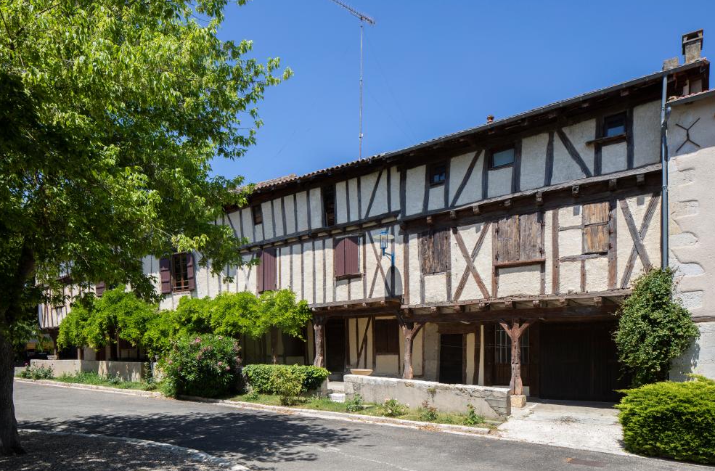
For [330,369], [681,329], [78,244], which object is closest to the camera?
[78,244]

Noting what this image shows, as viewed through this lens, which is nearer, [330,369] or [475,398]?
[475,398]

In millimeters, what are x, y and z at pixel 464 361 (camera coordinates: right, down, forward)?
(3233, 3803, 16931)

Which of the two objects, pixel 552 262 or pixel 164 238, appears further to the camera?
pixel 552 262

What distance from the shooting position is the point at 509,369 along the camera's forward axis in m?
16.1

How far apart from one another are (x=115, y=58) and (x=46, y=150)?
1732 millimetres

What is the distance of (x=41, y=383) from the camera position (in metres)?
24.1

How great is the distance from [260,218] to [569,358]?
38.2 feet

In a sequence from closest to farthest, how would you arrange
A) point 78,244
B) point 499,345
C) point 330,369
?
point 78,244 → point 499,345 → point 330,369

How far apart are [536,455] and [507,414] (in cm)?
270

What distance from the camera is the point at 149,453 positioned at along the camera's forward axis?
8617 mm

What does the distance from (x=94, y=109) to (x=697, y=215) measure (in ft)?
35.4

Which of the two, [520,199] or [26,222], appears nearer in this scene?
[26,222]

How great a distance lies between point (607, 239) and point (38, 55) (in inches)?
438

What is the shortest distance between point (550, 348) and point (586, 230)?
13.5 ft

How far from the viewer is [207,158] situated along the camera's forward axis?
11135 mm

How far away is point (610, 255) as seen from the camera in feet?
40.3

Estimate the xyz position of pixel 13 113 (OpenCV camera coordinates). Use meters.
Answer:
(-3.33, -1.18, 5.45)

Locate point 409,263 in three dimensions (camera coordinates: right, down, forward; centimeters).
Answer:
(149, 82, 1626)

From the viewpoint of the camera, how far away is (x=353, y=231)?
17814 mm

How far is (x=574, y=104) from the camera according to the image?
41.9 feet

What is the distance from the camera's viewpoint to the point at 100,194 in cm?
708

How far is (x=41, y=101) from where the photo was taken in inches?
250
